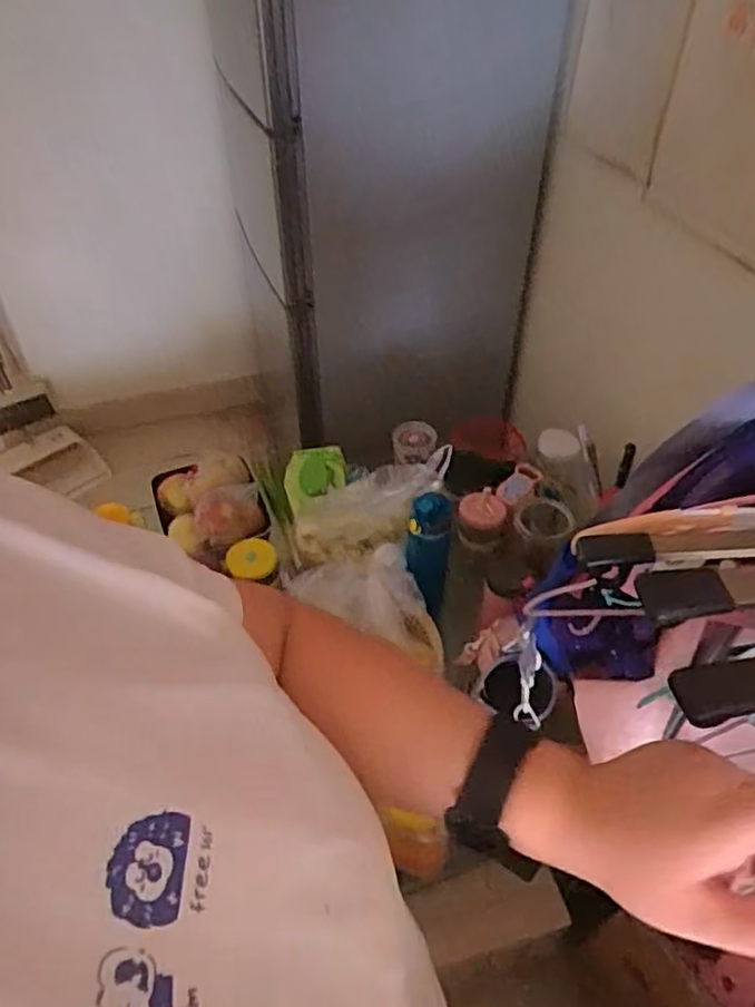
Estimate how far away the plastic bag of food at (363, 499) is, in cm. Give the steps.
Edges: (294, 531), (442, 485)
Real size: about 26.4 cm
Apparent size = sqrt((442 - 294)^2 + (531 - 485)^2) = 155 px
Focal length: about 680 px
Distance = focal length * real size / apparent size = 680 * 26.4 / 155 = 115.8 cm
